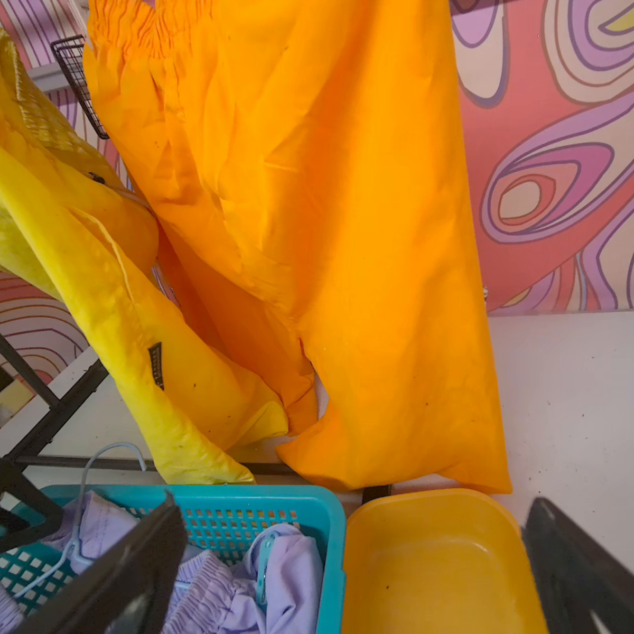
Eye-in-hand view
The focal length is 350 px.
what correction lines the end effector up with the tub at pixel <437, 560>? horizontal and vertical
a. 78 mm right, then 270 mm up
b. 78 mm right, then 270 mm down
c. 78 mm left, then 270 mm down
d. 78 mm left, then 270 mm up
Answer:
b
How far is it, along the gripper's heading, from the fingertips to the tub at pixel <437, 560>?
a. 237 mm
b. 152 mm
Answer:
b
